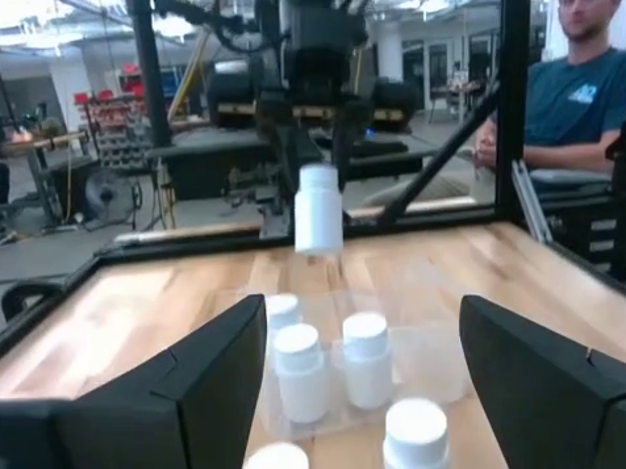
Please compare the spot at (x=112, y=229) and the spot at (x=577, y=65) and say which is nearer to the camera.
The spot at (x=577, y=65).
camera to the spot at (x=238, y=402) distance pls
[inches]
Around 3.2 in.
The spot at (x=417, y=436) and the spot at (x=293, y=327): which is further from the camera?
The spot at (x=293, y=327).
What distance separates the spot at (x=112, y=229) from the spot at (x=238, y=402) (inches)?
Around 143.9 in.
